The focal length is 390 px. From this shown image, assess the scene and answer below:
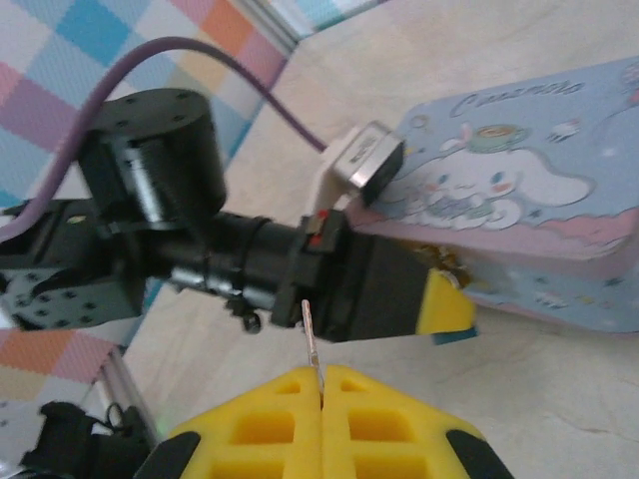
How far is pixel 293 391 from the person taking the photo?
0.265ft

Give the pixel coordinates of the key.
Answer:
[311,334]

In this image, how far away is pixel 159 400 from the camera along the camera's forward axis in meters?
0.535

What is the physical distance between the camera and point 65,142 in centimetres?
17.9

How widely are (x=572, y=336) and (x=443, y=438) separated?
217mm

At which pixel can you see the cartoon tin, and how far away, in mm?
[539, 260], 179 mm

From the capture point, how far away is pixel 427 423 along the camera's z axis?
6.5cm

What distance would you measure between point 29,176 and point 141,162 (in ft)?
1.943

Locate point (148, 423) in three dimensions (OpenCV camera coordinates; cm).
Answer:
(-22.5, 24.7, 52.5)

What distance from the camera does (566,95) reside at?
20.8 cm

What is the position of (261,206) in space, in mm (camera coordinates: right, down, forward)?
(-80, -52, 584)

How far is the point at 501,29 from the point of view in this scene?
0.396 meters

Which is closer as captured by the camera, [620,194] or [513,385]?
[620,194]

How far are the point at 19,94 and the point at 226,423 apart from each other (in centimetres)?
75.4

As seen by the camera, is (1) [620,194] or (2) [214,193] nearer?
(1) [620,194]

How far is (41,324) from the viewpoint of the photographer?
0.231 m

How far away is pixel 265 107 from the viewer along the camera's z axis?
2.514ft

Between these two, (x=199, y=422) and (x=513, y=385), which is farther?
(x=513, y=385)

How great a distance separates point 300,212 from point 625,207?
14.70 inches
